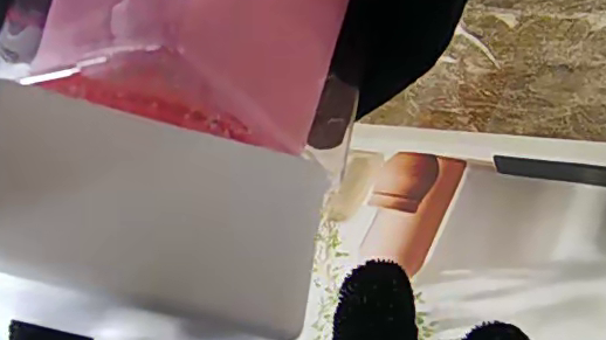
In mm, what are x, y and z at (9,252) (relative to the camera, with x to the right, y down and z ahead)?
(-41, 12, 83)

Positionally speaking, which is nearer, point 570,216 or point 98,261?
point 98,261

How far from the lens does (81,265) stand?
0.086 m

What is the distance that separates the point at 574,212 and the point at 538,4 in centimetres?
27.4

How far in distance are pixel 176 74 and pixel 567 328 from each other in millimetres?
570

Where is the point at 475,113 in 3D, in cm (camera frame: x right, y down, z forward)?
(14.1, -4.6, 59.7)

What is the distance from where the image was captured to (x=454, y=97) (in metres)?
0.583

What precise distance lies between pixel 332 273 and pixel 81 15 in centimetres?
66.7

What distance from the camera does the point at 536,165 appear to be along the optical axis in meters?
0.647

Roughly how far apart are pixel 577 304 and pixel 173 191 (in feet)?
1.907

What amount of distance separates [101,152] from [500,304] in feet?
1.977

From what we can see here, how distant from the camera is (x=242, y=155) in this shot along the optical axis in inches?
3.87

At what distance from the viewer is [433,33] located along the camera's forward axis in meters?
0.153

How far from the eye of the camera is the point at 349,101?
0.154 metres

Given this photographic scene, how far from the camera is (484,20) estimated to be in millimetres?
469

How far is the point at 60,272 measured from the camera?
85 mm

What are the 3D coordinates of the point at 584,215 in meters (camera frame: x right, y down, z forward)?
(0.244, 0.043, 0.638)

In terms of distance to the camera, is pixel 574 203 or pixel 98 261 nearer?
pixel 98 261

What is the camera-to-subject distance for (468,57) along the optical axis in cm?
51.6

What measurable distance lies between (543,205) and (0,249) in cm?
63.9
